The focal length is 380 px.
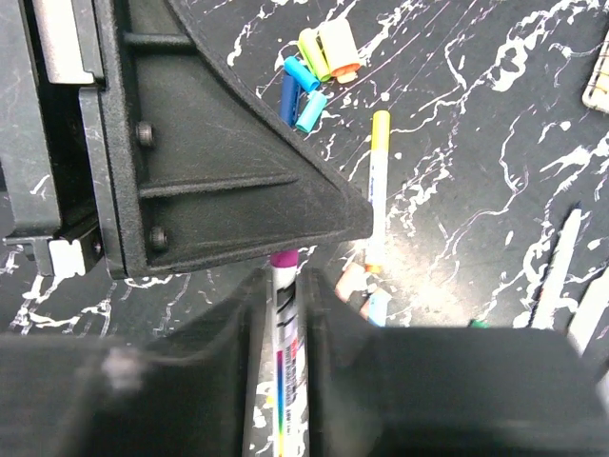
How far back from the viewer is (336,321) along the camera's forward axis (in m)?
0.09

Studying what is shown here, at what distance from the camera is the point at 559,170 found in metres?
0.28

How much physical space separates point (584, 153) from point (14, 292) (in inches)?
18.43

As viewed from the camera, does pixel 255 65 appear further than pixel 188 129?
Yes

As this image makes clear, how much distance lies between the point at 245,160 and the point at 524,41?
282mm

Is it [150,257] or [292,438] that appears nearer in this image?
[150,257]

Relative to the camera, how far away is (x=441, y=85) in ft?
0.95

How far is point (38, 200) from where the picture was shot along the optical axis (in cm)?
8.8

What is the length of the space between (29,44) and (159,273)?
0.203ft

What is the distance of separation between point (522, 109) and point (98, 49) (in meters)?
0.29

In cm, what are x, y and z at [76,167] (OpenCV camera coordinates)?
(-6.2, -1.7, 10.0)

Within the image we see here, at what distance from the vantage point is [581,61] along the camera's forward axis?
28.1 centimetres

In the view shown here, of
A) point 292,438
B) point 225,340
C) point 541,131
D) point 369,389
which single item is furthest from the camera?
point 541,131

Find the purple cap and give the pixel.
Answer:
(283, 258)

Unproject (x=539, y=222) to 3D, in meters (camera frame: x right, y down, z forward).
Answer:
(0.173, -0.007, 0.275)

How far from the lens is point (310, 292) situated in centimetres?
11.1

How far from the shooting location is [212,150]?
0.11 metres

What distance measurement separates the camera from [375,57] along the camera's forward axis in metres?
0.30
